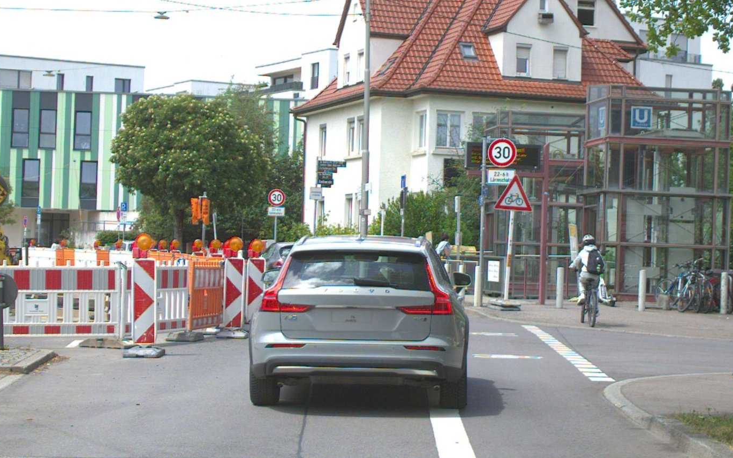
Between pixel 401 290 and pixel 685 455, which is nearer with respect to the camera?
pixel 685 455

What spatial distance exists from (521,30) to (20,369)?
55.6 m

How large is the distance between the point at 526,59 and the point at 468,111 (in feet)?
10.9

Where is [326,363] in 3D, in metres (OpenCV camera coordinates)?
(-0.31, 1.06, 14.49)

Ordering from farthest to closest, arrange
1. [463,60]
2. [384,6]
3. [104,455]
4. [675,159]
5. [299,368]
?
1. [463,60]
2. [384,6]
3. [675,159]
4. [299,368]
5. [104,455]

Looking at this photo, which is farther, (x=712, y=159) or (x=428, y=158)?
(x=428, y=158)

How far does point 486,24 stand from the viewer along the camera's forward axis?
243 feet

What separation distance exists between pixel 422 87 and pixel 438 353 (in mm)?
58389

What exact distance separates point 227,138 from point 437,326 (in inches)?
2317

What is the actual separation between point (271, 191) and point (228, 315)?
157 feet

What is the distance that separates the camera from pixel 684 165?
42.5m

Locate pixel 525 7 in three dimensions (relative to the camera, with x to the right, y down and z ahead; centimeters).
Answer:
(637, -884, 7394)

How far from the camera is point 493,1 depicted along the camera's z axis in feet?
247

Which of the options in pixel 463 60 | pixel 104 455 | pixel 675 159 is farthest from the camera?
pixel 463 60

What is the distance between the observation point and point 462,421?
48.8ft

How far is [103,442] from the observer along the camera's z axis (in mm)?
13046

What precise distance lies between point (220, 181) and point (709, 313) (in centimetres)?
3629

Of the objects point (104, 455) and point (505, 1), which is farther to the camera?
point (505, 1)

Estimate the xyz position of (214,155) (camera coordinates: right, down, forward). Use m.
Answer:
(-6.00, -2.89, 72.63)

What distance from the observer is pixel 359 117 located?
77130 mm

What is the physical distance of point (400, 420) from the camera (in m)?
15.0

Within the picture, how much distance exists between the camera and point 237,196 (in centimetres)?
7339

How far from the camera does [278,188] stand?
75.7 meters
